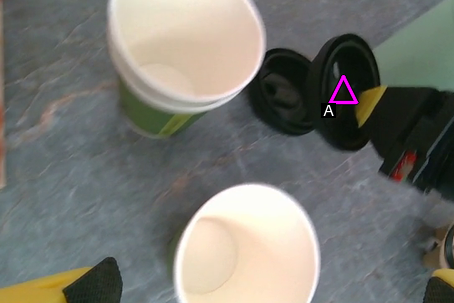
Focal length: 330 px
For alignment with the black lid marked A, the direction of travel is right.
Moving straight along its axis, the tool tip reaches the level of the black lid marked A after 20.4 cm.
